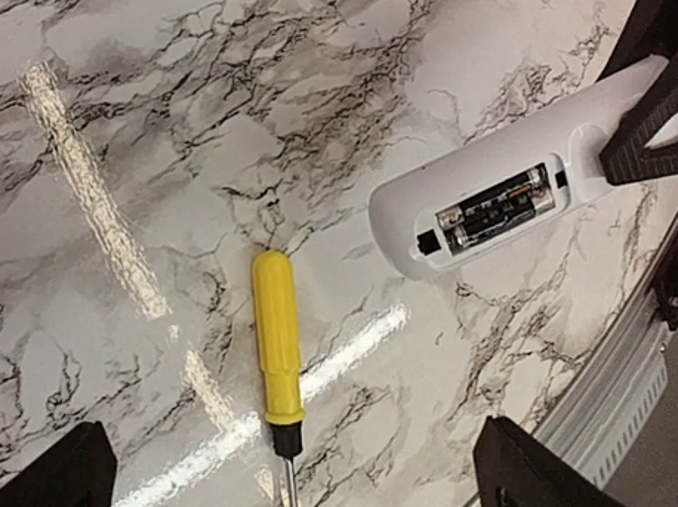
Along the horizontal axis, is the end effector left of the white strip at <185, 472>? Nope.
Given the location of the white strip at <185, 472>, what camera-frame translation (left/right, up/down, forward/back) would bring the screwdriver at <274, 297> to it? 4.2 cm left, 8.5 cm down, 1.5 cm back.
